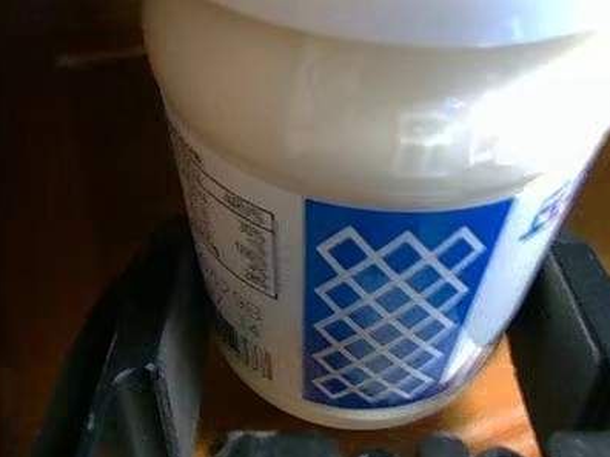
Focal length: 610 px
Of the surface at <421, 156> and the surface at <375, 359>, the camera is farther from the surface at <375, 359>.
The surface at <421, 156> and the surface at <150, 297> sit about 43 mm from each other.
Looking at the surface at <325, 53> and the surface at <584, 322>, what sits nearer the lens is the surface at <325, 53>.
In camera coordinates, the surface at <91, 450> has a depth of 64 mm.
The surface at <481, 317> is at a depth of 78 mm.
In this image, the depth of the surface at <150, 297> is roughly 81 mm.
